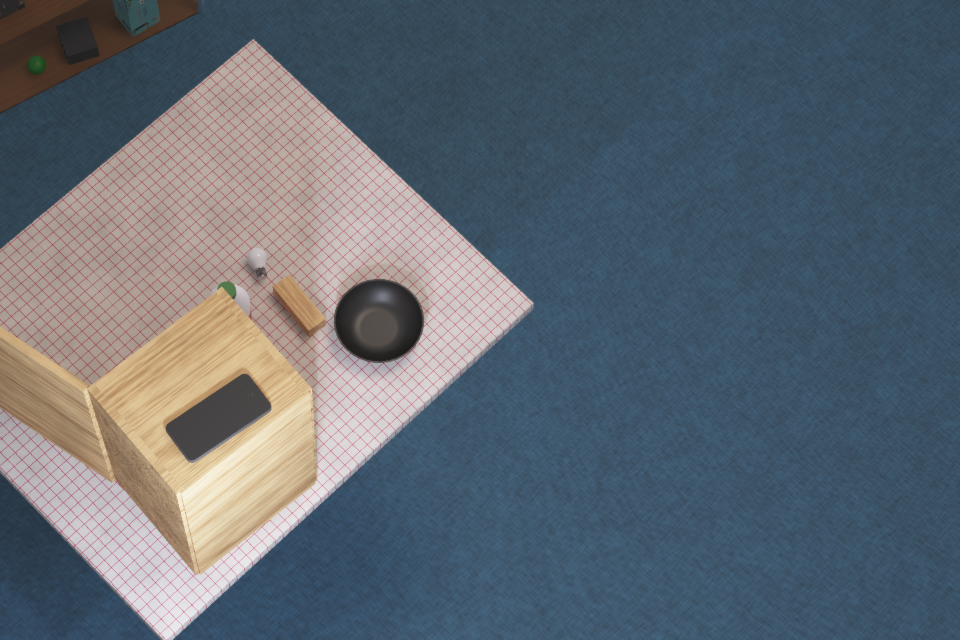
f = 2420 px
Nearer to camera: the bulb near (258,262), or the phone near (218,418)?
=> phone
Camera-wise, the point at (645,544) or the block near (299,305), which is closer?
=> block near (299,305)
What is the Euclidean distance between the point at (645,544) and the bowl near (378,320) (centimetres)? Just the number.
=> 106
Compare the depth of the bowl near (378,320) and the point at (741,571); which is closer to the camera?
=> bowl near (378,320)
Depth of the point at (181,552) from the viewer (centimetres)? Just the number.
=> 377
